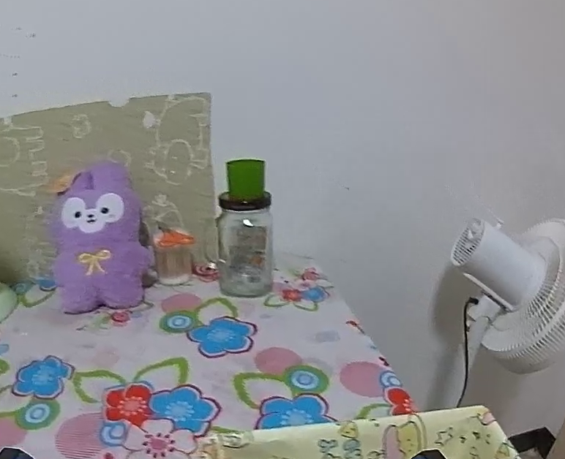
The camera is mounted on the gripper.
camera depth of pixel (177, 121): 68 centimeters.
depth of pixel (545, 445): 119 centimeters.
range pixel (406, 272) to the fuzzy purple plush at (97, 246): 57 centimeters.
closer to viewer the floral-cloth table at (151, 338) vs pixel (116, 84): The floral-cloth table at (151, 338).
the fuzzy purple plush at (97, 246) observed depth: 58 centimeters.
